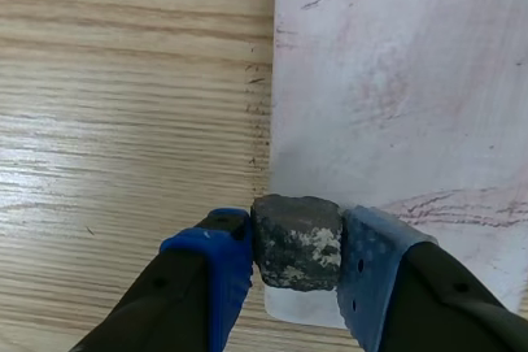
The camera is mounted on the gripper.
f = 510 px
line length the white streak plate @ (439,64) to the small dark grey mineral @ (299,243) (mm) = 51
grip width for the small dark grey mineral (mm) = 23
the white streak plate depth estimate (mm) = 100
